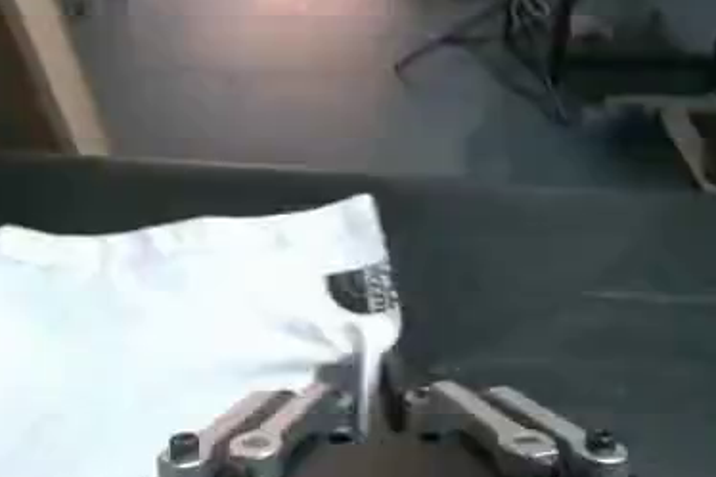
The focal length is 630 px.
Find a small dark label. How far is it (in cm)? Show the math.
Location: (360, 288)
Endpoints: (334, 298), (393, 283)
Span in pixels = sqrt((393 - 334)^2 + (298 - 283)^2) = 61 px
Actual span ≈ 2.3 cm
Depth = focal length * actual span / span in pixels = 630 * 2.3 / 61 = 23.8 cm
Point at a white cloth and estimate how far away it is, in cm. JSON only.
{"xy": [96, 340], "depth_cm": 22.3}
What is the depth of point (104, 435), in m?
0.195
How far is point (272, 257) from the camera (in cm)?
24.9
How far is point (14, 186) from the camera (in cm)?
29.8
